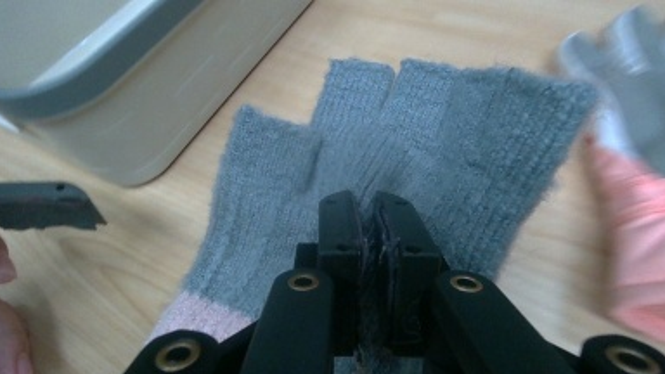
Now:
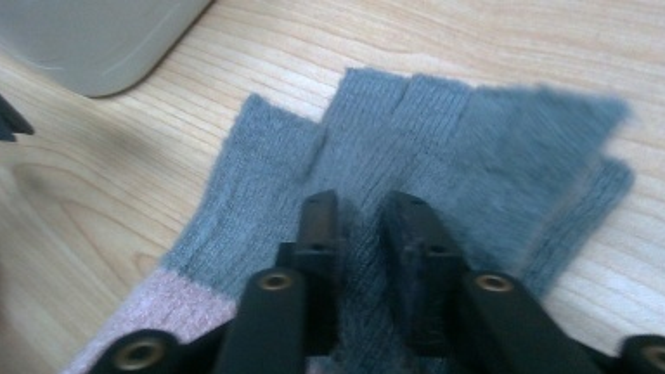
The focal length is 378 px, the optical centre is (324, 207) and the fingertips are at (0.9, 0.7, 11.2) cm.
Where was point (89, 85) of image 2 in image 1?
[125, 181]
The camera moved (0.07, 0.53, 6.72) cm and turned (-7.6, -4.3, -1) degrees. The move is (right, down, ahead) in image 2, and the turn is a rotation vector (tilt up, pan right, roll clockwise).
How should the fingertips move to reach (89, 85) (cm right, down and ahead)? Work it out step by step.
Match in image 1: (125, 181)
Lens distortion: small
Corrected for the turn = (125, 181) rotated by (7.6, 4.3, 1) degrees = (158, 129)
Parallax in x = 158 − 89 = 69 px
Pixels from centre = 158 − 324 = -166 px
Depth = (focal length × move right − pixels from centre × move ahead) / parallax = (378 × 0.07 − (-166) × 6.72) / 69 = (26.46 − (-1115.52)) / 69 = 1141.98 / 69 = 16.6 cm
Right of the camera = (x − centre x) × depth / focal length = (89 − 324) × 16.6 / 378 = -10.3 cm
Down from the camera = (y − centre y) × depth / focal length = (85 − 207) × 16.6 / 378 = -5.4 cm
Offset = (right, down, depth) − fingertips = (-10.3, -5.4, 16.6) − (0.9, 0.7, 11.2) = (-11.2, -6.1, 5.4) cm
Would closing now pinch that exact spot? no
